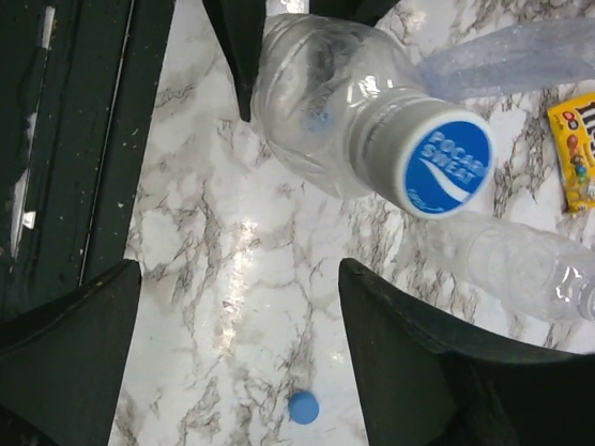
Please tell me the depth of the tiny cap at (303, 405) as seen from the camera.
about 44.7 centimeters

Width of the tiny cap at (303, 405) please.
about 3.1 centimeters

